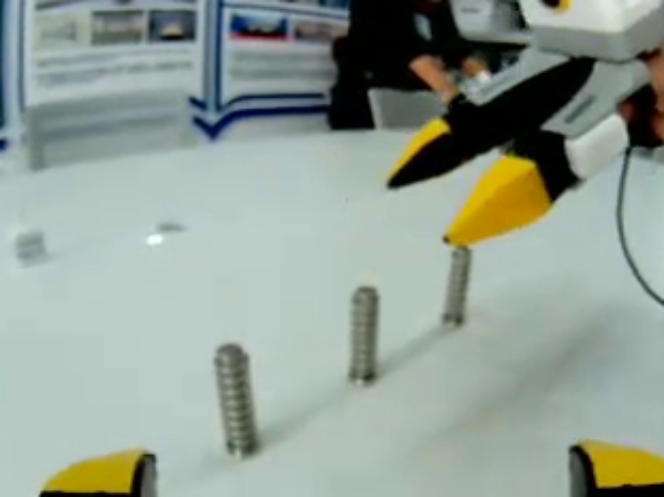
Along the viewing direction, how far away is the point at (255, 105)?

239.9 cm.

What's the depth of the point at (487, 11) in this frame?

236.9 cm.

Give the depth of the point at (231, 267) relative to the camera.

40.4 cm.

Find the depth of the point at (24, 250).

36.1 cm.

Does the point at (18, 212) or the point at (551, 325) sit farther from the camera?

The point at (18, 212).

Need depth of the point at (39, 201) from the camera.

60.8 cm.

From the point at (255, 105), how far is the point at (487, 11)?

151.5 cm.

